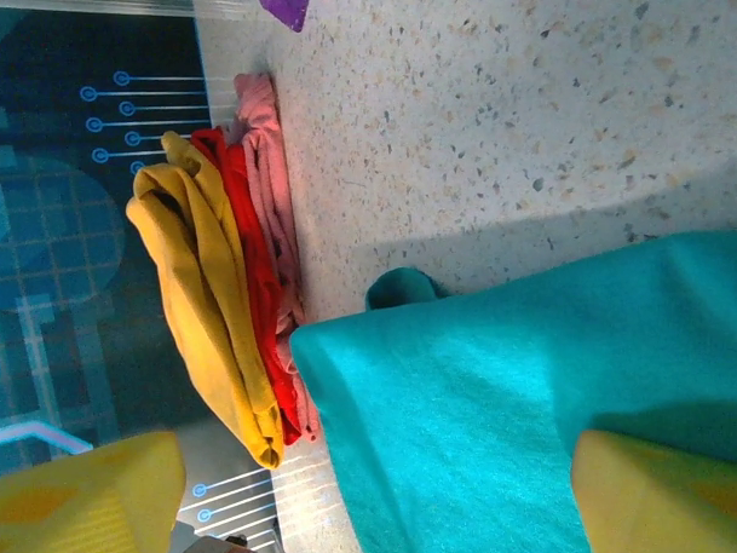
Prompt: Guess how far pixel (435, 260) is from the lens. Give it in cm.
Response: 16.4 centimeters

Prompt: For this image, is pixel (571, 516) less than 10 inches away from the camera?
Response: yes

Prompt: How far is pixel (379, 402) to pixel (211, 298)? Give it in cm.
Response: 17.8 centimeters

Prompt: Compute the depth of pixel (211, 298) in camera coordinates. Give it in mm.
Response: 292 millimeters

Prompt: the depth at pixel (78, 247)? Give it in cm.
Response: 57.0 centimeters

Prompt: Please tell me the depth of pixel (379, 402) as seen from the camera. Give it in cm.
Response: 14.7 centimeters

